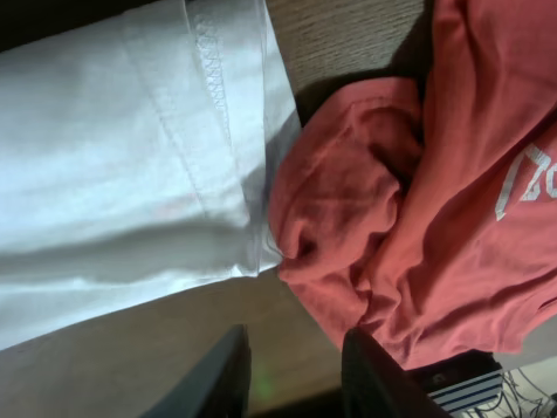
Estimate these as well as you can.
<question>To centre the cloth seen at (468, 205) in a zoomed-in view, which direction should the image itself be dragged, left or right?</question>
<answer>left</answer>
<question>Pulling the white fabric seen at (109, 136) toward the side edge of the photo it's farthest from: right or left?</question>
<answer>right</answer>
